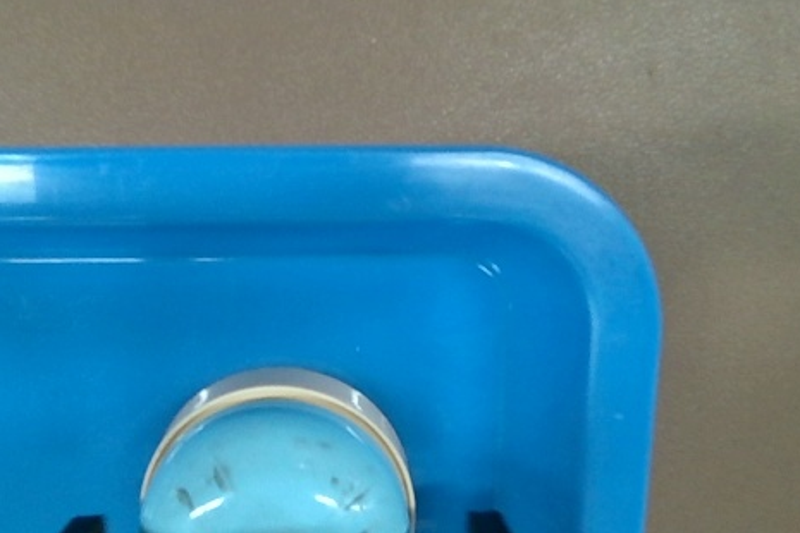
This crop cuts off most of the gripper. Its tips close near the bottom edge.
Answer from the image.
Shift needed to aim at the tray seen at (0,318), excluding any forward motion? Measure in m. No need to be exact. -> 0.07 to the left, then 0.05 up
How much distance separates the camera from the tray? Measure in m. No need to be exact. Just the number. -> 0.16
